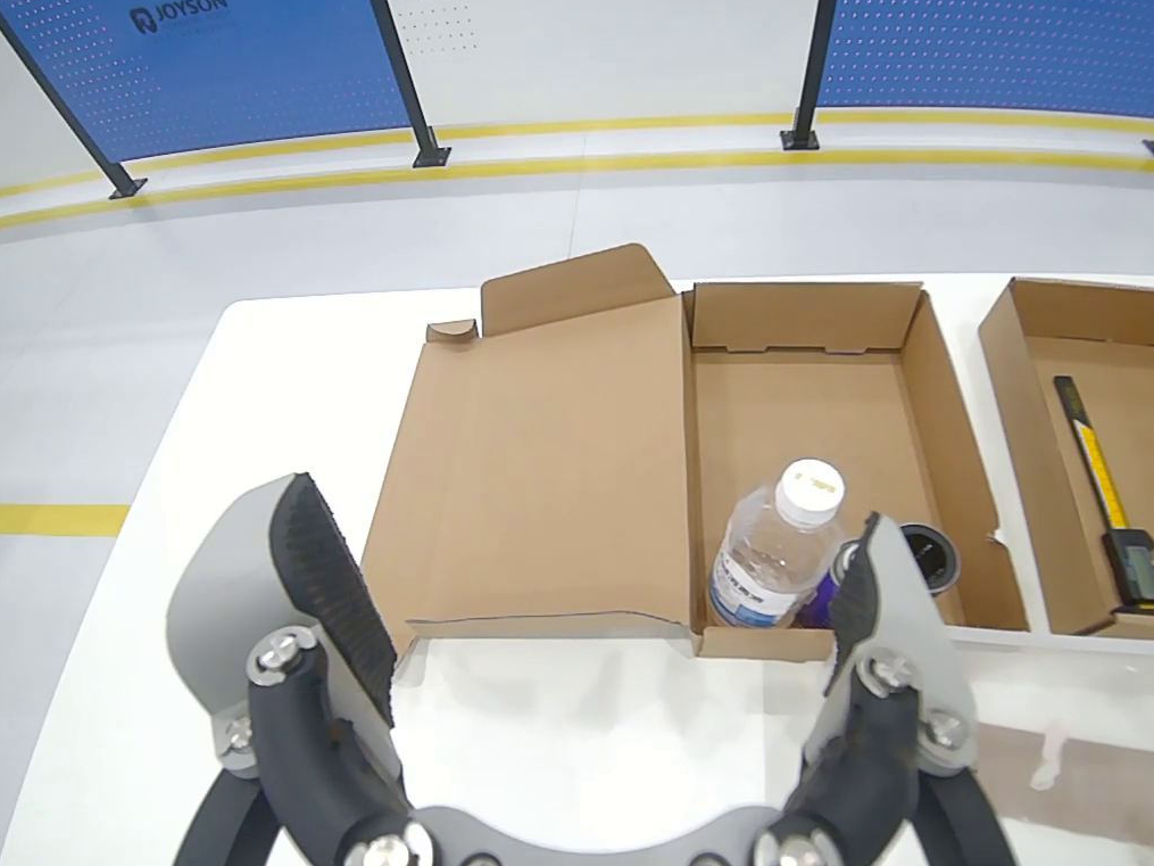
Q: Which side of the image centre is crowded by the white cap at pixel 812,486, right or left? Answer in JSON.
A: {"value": "right"}
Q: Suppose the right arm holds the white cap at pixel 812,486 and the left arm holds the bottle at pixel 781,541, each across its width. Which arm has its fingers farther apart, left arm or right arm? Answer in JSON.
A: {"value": "left arm"}
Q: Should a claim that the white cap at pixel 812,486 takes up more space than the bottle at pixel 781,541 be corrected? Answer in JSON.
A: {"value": "yes"}
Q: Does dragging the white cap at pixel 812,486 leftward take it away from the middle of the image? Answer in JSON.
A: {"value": "no"}
